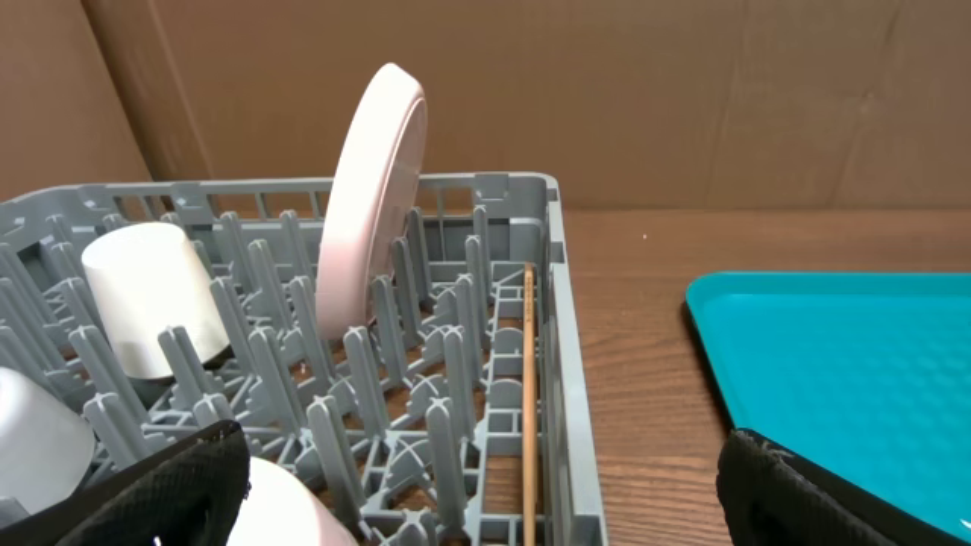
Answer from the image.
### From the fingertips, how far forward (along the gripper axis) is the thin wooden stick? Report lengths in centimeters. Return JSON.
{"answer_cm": 30.1}

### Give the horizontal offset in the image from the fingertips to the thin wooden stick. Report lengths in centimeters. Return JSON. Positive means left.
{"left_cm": -3.4}

